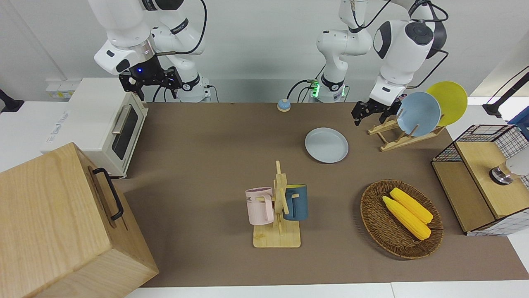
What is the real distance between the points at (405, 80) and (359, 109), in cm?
15.6
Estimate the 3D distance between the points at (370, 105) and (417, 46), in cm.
22.6
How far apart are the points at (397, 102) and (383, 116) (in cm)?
7.3
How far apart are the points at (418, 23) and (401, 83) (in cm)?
14.9
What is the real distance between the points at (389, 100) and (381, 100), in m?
0.021
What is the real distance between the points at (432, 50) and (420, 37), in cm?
13.3
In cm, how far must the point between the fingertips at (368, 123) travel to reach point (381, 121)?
4.5
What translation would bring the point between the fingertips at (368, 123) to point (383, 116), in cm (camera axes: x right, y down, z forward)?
4.4, -2.0, -1.9
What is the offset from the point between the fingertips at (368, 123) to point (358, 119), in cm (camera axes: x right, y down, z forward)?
-4.9, -0.8, -3.6
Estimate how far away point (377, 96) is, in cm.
70.9
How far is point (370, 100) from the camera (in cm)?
80.0
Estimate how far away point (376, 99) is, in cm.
71.4
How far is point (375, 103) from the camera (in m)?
0.787
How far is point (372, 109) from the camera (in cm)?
82.2
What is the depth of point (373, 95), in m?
0.715
